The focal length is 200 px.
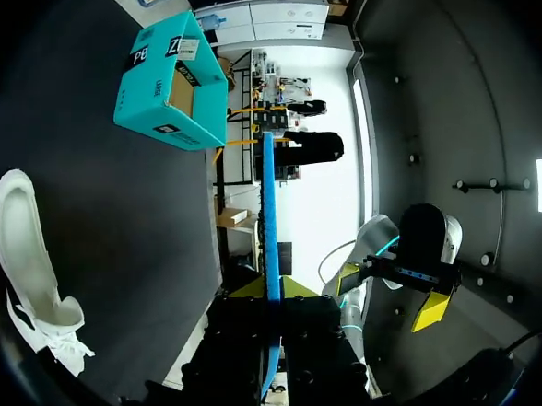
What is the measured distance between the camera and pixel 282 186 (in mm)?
3148

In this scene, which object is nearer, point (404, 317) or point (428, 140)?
point (428, 140)

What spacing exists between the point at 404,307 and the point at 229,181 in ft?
12.88

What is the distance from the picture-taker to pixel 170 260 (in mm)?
537

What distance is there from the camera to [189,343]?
1.70 m

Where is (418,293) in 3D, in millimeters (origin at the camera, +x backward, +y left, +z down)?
(-2281, -2425, 1506)

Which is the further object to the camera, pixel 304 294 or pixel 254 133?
pixel 254 133

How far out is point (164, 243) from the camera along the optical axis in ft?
1.68

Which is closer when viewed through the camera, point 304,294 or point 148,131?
point 304,294

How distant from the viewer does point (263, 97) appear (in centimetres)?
284.3

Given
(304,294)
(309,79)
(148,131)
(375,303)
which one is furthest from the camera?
(309,79)

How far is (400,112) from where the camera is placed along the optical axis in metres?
2.58

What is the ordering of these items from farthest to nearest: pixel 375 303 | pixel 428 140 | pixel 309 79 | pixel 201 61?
pixel 309 79 → pixel 375 303 → pixel 428 140 → pixel 201 61

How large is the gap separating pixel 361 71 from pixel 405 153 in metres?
1.67

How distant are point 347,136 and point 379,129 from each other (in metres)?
0.61

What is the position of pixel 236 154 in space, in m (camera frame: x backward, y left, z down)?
(-3.233, 0.595, -0.836)

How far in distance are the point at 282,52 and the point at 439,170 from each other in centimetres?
315.3

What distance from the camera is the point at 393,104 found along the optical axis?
2.59 metres

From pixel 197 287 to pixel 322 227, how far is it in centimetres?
275.7

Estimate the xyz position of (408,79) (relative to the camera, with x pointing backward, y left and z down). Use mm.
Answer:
(-2144, -2291, -2078)

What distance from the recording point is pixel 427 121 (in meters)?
2.03

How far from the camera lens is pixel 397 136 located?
265.6cm

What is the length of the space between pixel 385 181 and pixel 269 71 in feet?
9.09
